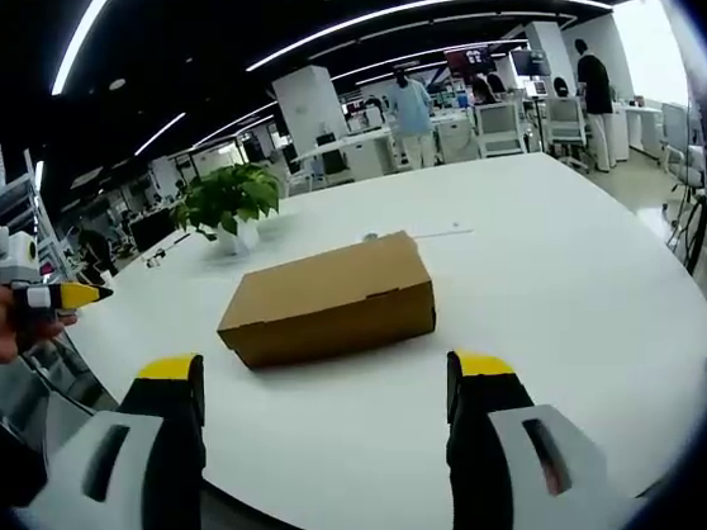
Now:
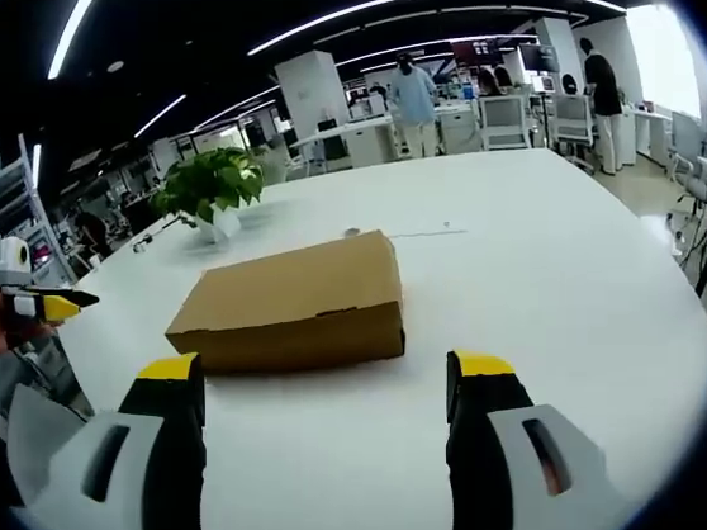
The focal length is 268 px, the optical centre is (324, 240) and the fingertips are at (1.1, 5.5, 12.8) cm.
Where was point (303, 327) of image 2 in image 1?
[349, 311]
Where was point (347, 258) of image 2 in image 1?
[378, 254]
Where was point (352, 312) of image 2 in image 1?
[393, 294]
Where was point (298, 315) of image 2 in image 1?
[350, 299]
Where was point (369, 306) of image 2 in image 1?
[408, 287]
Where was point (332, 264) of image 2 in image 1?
[366, 260]
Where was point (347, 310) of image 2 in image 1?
[390, 291]
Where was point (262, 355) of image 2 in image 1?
[311, 341]
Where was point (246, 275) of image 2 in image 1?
[289, 274]
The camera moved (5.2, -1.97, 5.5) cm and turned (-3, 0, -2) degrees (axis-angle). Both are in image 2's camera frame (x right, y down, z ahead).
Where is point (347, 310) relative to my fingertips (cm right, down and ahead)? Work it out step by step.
Same point in image 1: (390, 291)
Lens distortion: small
With the camera's turn undone = (390, 291) rotated by (3, 0, 2) degrees = (388, 279)
Parallax in x = 388 - 347 = 41 px
Pixels from centre = 388 - 324 = 64 px
Depth = (focal length * move right - pixels from centre * move ahead) / parallax = (268 * 5.2 - 64 * 5.5) / 41 = (1393.6 - 352) / 41 = 1041.6 / 41 = 25.4 cm
Right of the camera: about 2.3 cm
Down from the camera: about 6.8 cm
From the fingertips = (right, down, depth) - fingertips = (2.3, 6.8, 25.4) - (1.1, 5.5, 12.8) = (1.2, 1.3, 12.6) cm
Would the fingertips close on that exact spot? no
